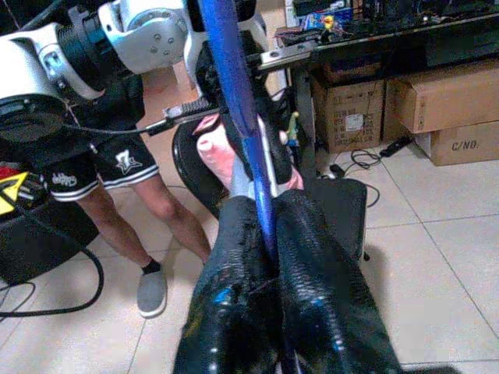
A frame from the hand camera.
The real-world width of the grey shoe is close to 4.1 in.
Measured along its longest side, the grey shoe is about 6.7 in.
The camera depth at the grey shoe is 45.7 in.
